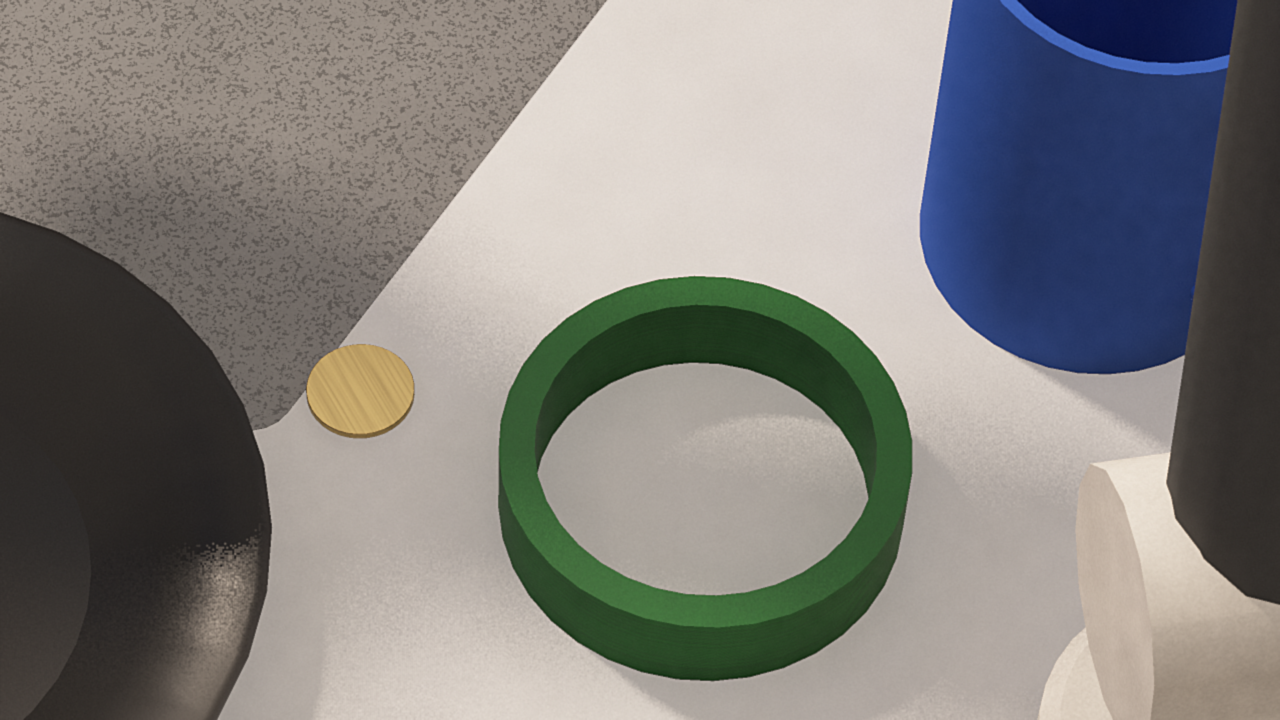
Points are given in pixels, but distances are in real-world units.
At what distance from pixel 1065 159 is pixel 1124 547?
0.409 ft

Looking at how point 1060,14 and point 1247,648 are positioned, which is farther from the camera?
point 1060,14

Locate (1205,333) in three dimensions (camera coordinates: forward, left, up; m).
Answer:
(0.718, -0.102, 0.005)

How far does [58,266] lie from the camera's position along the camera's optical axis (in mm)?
908

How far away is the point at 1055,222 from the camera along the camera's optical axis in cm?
87.7

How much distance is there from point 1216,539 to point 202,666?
231 millimetres

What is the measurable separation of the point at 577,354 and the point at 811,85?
11.3cm

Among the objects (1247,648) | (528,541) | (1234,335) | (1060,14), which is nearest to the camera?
(1234,335)

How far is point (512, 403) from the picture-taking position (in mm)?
884

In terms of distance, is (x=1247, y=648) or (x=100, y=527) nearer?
(x=1247, y=648)

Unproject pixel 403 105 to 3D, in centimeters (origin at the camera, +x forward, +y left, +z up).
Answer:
(95.9, 5.7, 6.1)

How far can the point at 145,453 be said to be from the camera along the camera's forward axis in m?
0.889

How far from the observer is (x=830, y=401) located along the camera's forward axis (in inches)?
35.75

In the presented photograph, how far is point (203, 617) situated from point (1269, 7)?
30.7 cm

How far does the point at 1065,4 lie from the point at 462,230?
0.151m

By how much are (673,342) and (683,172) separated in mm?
56

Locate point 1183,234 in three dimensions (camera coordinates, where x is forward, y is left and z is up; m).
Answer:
(0.879, -0.120, 0.028)

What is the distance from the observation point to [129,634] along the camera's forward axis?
0.866 m

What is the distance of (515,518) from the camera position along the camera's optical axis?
869 mm

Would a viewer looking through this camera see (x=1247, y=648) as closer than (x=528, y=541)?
Yes

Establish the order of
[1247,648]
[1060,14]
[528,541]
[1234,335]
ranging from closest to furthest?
[1234,335], [1247,648], [528,541], [1060,14]

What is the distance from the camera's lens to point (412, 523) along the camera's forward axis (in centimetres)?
89.4

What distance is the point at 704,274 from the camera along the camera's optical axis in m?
0.934
